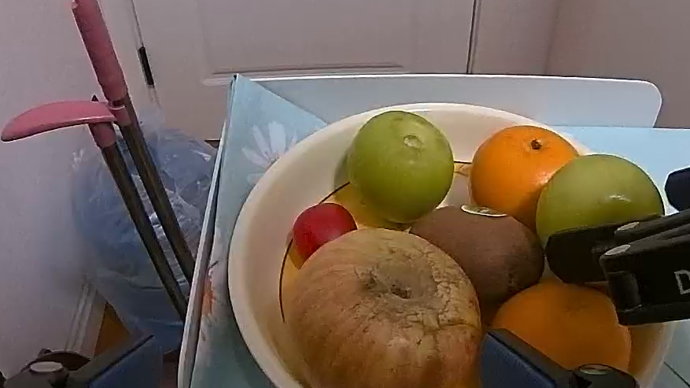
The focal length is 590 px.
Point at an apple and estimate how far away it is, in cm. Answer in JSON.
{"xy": [326, 220], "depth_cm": 27.1}
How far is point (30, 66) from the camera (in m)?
0.917
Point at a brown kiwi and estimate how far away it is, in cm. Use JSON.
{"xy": [496, 249], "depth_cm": 22.9}
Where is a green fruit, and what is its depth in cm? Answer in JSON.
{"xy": [400, 164], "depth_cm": 26.9}
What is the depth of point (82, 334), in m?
1.090
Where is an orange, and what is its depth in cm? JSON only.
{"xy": [570, 323], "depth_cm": 20.2}
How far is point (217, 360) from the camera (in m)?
0.229
